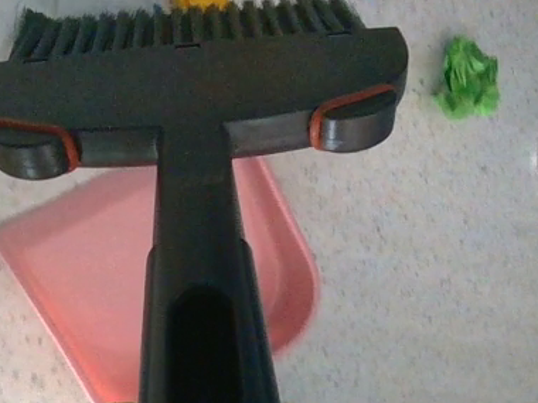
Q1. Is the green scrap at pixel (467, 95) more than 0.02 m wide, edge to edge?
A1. Yes.

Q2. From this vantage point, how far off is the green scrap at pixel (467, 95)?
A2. 360 mm.

